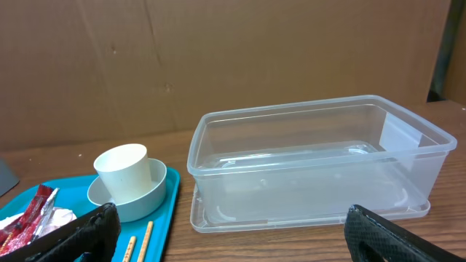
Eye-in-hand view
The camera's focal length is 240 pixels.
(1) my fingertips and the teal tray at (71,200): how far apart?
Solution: about 445mm
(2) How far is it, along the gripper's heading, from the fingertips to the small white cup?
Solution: about 201mm
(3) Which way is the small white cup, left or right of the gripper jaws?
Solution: left
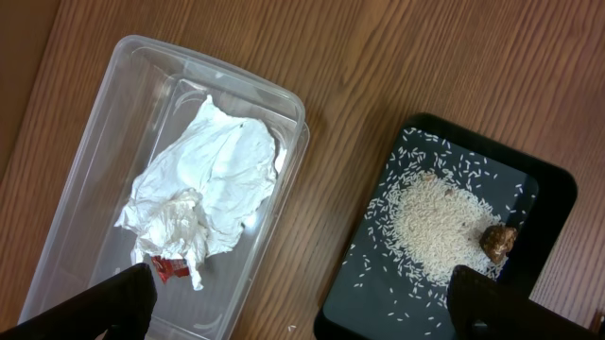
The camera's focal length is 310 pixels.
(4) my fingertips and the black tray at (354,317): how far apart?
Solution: about 311mm
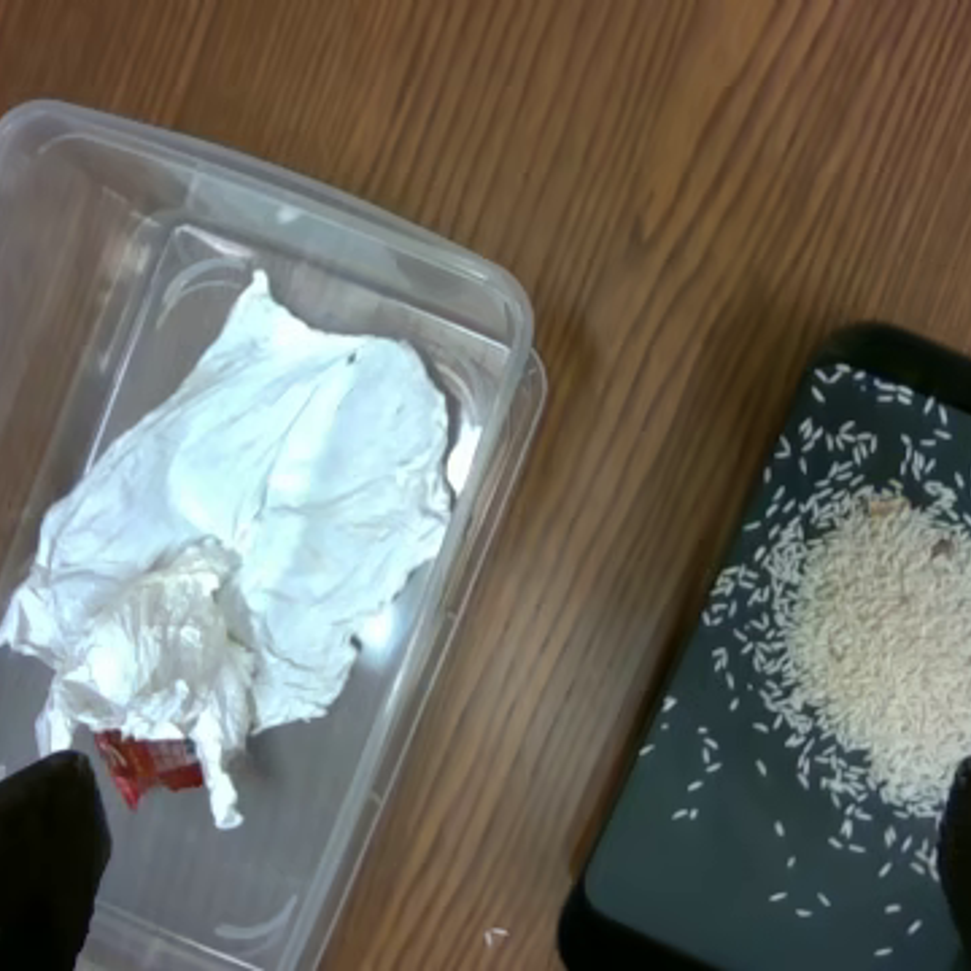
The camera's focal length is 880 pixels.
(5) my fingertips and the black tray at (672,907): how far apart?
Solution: about 311mm
